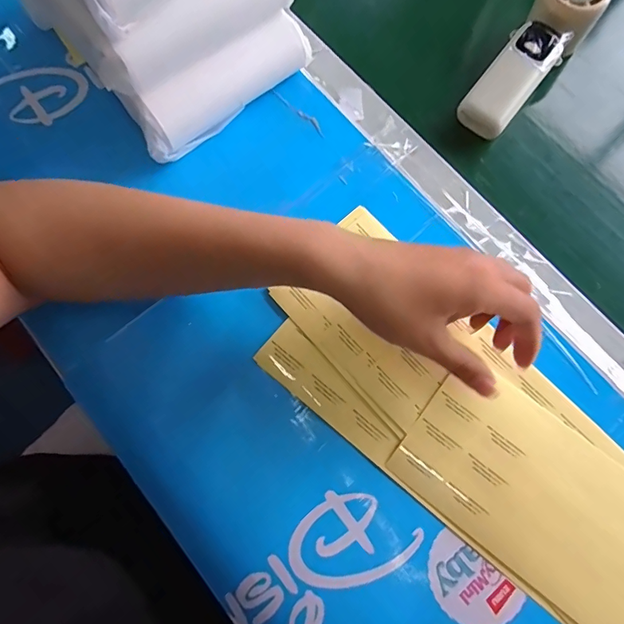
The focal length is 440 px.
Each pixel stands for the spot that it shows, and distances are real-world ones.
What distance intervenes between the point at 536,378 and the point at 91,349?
0.314 m

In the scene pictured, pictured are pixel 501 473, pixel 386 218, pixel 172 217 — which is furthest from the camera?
pixel 386 218

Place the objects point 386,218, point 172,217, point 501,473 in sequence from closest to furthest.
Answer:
1. point 172,217
2. point 501,473
3. point 386,218

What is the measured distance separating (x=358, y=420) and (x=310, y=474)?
0.047m

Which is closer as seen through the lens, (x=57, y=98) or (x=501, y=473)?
(x=501, y=473)

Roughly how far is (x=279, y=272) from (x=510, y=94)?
0.878ft

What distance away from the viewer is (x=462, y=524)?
0.279m

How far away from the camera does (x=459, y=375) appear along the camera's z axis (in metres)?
0.257

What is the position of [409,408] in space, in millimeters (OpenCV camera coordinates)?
(67, 66, 299)

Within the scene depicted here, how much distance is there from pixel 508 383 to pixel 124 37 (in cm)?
33.4

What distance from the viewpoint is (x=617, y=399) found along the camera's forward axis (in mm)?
301

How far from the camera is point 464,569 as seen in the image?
0.905ft

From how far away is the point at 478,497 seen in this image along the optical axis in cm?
28.2

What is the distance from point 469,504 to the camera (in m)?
0.281

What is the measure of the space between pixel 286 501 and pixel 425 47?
0.772m

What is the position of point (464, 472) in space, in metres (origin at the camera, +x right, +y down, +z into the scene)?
(0.101, 0.106, 0.286)

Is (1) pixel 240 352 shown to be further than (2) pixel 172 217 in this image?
Yes

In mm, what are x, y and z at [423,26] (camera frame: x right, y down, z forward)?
(188, -482, 735)

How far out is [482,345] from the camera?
31.0cm

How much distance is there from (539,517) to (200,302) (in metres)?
0.266

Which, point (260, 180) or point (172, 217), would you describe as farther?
point (260, 180)

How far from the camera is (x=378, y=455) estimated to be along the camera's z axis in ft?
0.964

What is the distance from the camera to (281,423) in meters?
0.307
